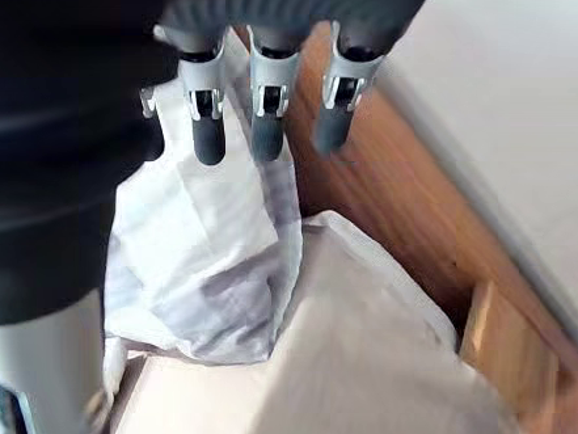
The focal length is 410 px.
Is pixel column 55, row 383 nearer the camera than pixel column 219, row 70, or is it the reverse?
Pixel column 55, row 383
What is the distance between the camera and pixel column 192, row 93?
About 161 mm
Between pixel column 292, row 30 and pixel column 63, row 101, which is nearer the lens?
Pixel column 63, row 101
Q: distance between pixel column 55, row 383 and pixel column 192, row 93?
About 122 mm
